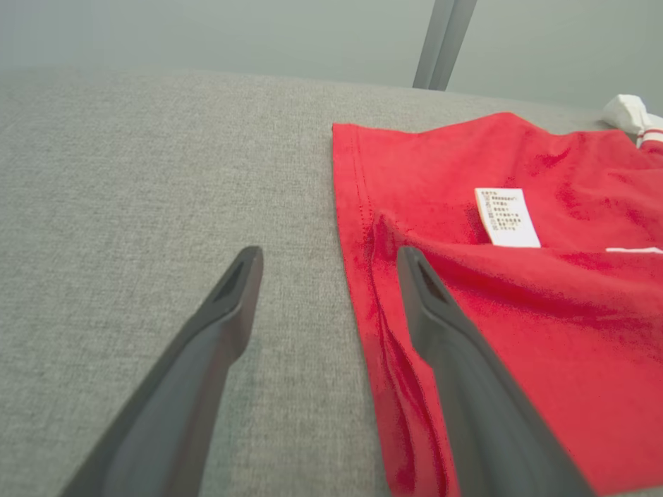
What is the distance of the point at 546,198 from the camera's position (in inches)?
8.11

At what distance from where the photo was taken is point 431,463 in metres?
0.109

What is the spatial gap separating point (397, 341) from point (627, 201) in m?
0.170

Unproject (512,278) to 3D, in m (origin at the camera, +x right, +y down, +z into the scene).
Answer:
(0.076, 0.012, 0.146)

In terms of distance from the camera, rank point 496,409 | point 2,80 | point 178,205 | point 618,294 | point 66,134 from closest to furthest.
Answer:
point 496,409 → point 618,294 → point 178,205 → point 66,134 → point 2,80

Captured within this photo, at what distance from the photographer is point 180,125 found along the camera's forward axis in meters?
0.230

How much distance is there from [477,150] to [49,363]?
23.4 centimetres

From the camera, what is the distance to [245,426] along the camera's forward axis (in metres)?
0.116

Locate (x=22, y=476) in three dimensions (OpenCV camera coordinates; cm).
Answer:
(-9.5, 7.1, 10.0)

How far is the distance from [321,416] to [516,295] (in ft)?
0.314

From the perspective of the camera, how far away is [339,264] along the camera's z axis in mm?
163

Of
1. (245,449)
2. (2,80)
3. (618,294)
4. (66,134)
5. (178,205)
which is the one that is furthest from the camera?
(2,80)

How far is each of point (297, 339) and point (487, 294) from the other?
85 mm

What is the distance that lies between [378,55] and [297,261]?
1.828 feet

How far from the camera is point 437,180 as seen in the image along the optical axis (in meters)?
0.195

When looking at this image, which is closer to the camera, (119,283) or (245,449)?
(245,449)

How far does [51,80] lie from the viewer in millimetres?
276

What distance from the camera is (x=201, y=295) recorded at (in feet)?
0.474

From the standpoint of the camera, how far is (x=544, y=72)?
2.088ft

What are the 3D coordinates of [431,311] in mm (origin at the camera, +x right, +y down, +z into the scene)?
(23, 14, 81)

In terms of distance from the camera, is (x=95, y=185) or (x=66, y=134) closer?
(x=95, y=185)

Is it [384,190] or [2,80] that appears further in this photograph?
[2,80]

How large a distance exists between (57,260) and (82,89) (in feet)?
0.636
